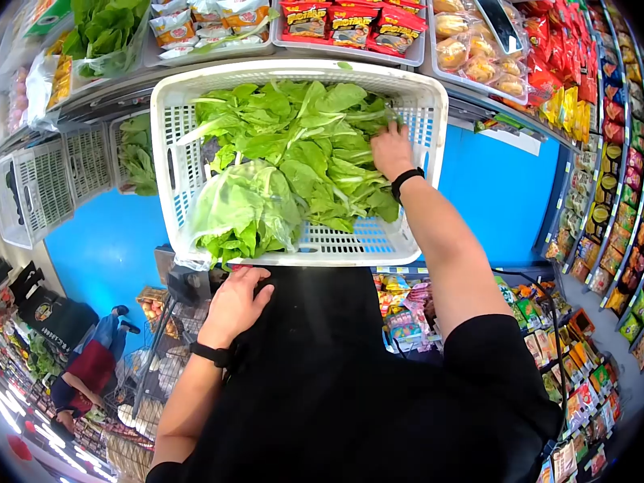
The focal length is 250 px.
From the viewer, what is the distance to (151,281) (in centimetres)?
169.1

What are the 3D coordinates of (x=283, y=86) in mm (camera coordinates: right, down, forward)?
(-90, -372, 503)

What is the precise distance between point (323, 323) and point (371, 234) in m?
0.31

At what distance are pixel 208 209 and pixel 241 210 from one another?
0.10 m

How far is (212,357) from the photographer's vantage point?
1.160 feet

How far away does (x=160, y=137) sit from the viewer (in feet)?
1.32

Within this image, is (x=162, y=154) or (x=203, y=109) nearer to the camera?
(x=162, y=154)

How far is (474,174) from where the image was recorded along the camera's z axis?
142.0 centimetres

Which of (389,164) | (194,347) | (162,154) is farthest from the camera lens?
(389,164)

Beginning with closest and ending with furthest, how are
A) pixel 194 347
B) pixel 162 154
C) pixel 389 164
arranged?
pixel 194 347
pixel 162 154
pixel 389 164

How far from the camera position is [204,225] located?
0.52 m

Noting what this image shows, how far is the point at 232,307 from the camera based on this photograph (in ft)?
1.29

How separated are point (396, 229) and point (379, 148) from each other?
237mm

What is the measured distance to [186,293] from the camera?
55.82 inches

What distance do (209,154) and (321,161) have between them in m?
0.32

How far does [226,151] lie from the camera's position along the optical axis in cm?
59.2

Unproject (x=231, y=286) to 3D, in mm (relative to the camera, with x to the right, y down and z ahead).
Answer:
(-158, 81, 412)

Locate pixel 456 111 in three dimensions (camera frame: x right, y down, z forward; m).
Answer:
(0.644, -0.599, 0.920)

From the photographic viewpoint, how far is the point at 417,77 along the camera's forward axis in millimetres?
366

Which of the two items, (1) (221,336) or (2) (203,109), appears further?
(2) (203,109)

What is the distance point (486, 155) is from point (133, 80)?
1.92m

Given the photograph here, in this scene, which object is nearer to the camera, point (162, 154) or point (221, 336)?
point (221, 336)

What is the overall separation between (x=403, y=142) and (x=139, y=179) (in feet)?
3.96
